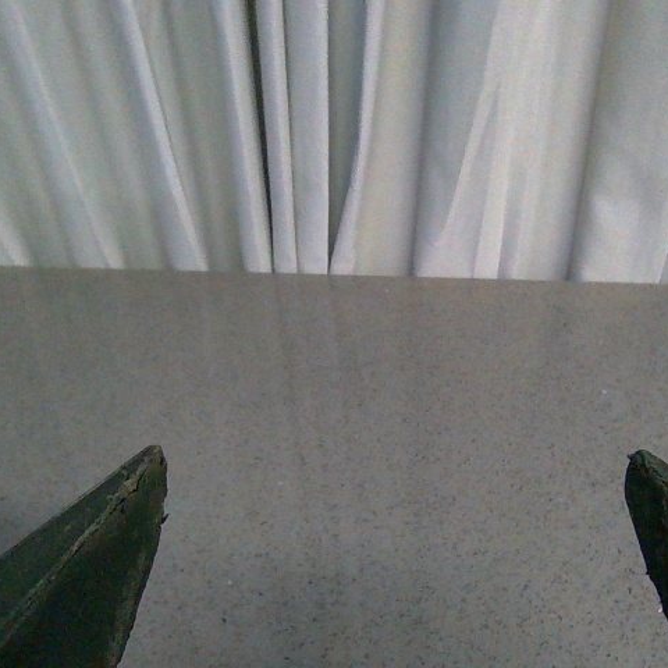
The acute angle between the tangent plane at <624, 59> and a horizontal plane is 85°.
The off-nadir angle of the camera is 59°.
